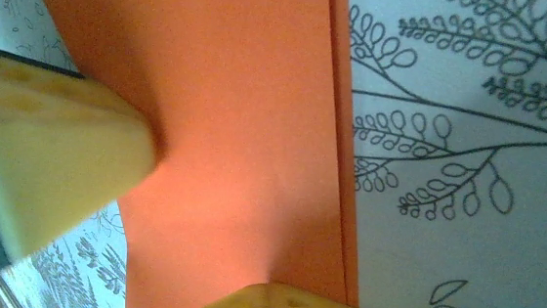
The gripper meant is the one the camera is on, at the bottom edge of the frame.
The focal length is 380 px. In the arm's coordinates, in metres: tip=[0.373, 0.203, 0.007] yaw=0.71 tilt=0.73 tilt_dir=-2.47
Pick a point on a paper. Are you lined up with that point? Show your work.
Paper: pixel (464, 33)
Spot straight below the gripper: (273, 301)
Gap right in the image: about 0.033 m
Gap up in the image: about 0.064 m
Image right, in the arm's axes = (cos(yaw), sin(yaw)) = (cos(0.71), sin(0.71)) = (0.758, 0.652)
Image up, in the arm's axes = (-sin(yaw), cos(yaw)) = (-0.652, 0.758)
Move = gap right * image right + gap up * image up = 0.033 * (0.758, 0.652) + 0.064 * (-0.652, 0.758) = (-0.017, 0.070) m
New position = tip + move = (0.373, 0.203) + (-0.017, 0.070) = (0.356, 0.273) m
Distance to move = sqrt((-0.017)^2 + 0.070^2) = 0.072 m
Lined up (within 0.02 m)? 0.072 >= 0.02, so no
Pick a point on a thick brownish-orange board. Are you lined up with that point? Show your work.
Thick brownish-orange board: pixel (212, 22)
Spot straight below the gripper: (273, 301)
Gap right in the image: about -0.013 m
Gap up in the image: about 0.064 m
Image right, in the arm's axes = (cos(yaw), sin(yaw)) = (cos(0.71), sin(0.71)) = (0.758, 0.652)
Image up, in the arm's axes = (-sin(yaw), cos(yaw)) = (-0.652, 0.758)
Move = gap right * image right + gap up * image up = -0.013 * (0.758, 0.652) + 0.064 * (-0.652, 0.758) = (-0.052, 0.040) m
New position = tip + move = (0.373, 0.203) + (-0.052, 0.040) = (0.321, 0.243) m
Distance to move = sqrt((-0.052)^2 + 0.040^2) = 0.066 m
Lined up (within 0.02 m)? 0.066 >= 0.02, so no
